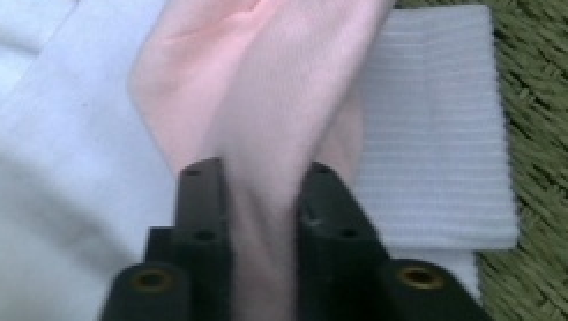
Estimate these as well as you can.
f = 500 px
What's the camera depth reading for the white socks located at [33, 195]? Round it. 5 in
What's the camera depth reading for the pink sock located at [275, 68]? Round it. 4 in
What's the camera depth reading for point [506, 33]? Round it. 7 in
What's the camera depth reading for point [241, 3]? Round it. 4 in
What's the camera depth reading for point [305, 185]? Round it. 4 in
What's the camera depth reading for point [488, 24]? Round it. 6 in
Would you say point [77, 118] sits under 10 in away from the camera? Yes
